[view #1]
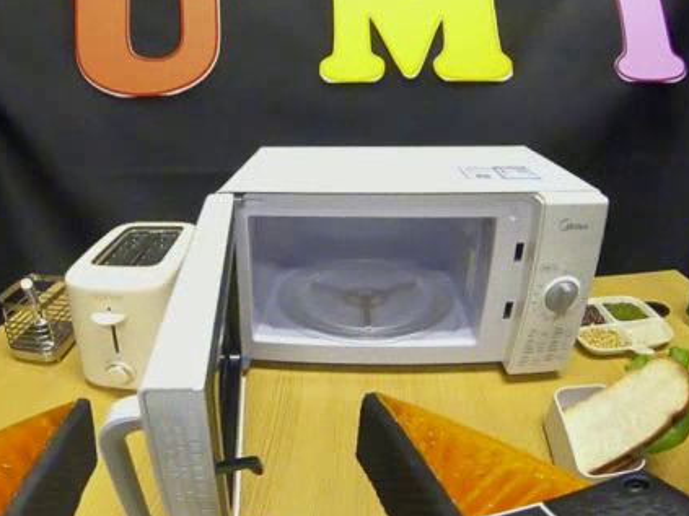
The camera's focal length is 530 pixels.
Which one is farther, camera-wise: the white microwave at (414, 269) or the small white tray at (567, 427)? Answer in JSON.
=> {"value": "white microwave"}
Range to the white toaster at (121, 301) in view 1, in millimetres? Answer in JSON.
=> {"value_mm": 498}
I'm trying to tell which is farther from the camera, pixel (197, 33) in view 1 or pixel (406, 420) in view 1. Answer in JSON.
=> {"value": "pixel (197, 33) in view 1"}
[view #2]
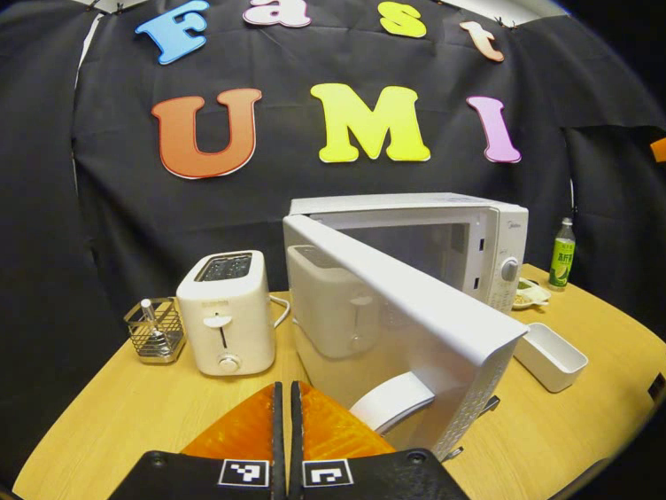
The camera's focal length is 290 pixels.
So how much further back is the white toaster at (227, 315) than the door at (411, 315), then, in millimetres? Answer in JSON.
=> {"value_mm": 217}
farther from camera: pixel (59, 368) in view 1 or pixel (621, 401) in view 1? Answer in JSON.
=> {"value": "pixel (59, 368) in view 1"}
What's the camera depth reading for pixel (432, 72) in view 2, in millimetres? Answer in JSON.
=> {"value_mm": 781}
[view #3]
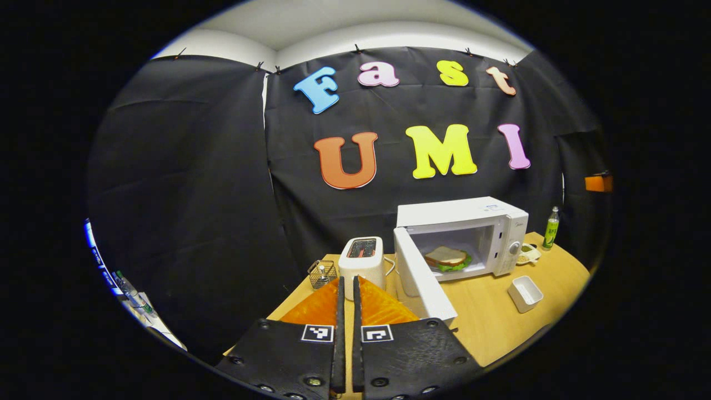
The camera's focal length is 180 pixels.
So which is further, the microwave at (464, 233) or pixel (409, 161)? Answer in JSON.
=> {"value": "pixel (409, 161)"}
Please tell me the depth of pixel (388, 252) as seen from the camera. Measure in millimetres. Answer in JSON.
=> {"value_mm": 847}
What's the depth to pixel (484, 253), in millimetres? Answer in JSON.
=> {"value_mm": 458}
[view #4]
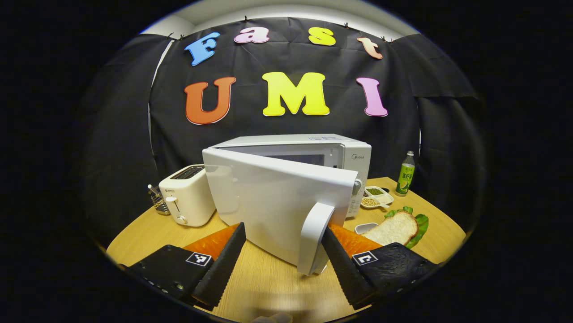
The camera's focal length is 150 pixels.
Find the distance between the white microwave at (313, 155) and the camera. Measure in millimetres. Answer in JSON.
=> {"value_mm": 341}
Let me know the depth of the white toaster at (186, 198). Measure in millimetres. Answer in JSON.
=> {"value_mm": 302}
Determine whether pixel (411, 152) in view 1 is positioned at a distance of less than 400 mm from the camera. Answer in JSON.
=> {"value": false}
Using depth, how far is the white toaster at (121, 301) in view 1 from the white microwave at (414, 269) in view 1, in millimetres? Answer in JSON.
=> {"value_mm": 407}
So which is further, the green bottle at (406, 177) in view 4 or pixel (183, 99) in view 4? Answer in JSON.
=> {"value": "pixel (183, 99) in view 4"}
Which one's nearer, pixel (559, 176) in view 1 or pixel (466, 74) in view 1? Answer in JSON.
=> {"value": "pixel (559, 176) in view 1"}
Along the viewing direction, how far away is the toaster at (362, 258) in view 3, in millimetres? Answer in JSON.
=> {"value_mm": 456}
